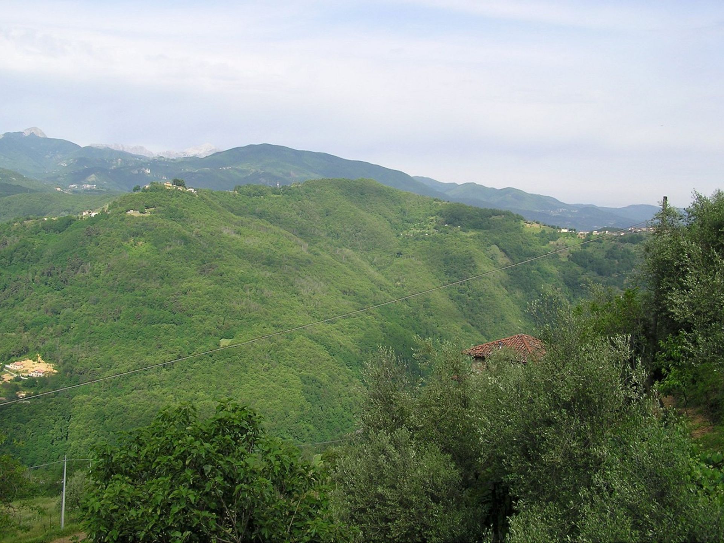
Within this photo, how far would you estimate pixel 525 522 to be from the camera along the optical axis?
11.0 metres

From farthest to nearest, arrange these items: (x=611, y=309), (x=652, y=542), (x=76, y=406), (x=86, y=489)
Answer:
1. (x=76, y=406)
2. (x=611, y=309)
3. (x=86, y=489)
4. (x=652, y=542)

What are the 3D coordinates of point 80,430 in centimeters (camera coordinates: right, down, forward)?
(-3953, 2243, 7243)

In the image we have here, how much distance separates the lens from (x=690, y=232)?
19468 mm

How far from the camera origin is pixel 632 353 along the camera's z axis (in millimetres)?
17171

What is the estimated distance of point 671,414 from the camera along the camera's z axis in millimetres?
10702

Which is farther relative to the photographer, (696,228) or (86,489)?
(696,228)

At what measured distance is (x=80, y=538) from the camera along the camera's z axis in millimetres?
15795

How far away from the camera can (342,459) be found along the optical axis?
17514 millimetres

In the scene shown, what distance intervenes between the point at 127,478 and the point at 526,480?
9.04 meters

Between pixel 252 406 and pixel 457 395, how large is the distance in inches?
2584

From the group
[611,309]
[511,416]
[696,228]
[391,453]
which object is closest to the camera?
[511,416]

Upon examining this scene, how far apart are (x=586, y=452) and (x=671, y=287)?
9.99 metres

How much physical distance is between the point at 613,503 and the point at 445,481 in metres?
6.55

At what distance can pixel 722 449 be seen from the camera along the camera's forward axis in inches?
481

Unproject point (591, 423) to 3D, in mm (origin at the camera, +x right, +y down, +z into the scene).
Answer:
(5563, 3679, 12467)

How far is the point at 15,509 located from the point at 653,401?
73.6ft

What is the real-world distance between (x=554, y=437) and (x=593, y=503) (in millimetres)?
1729

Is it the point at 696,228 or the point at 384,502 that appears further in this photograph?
the point at 696,228

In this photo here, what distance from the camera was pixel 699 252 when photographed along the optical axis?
17531 mm

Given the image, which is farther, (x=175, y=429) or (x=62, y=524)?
(x=62, y=524)

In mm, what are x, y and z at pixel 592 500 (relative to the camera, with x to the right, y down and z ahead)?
(4879, 4853, 10897)

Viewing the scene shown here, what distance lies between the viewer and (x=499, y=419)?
13.9 metres
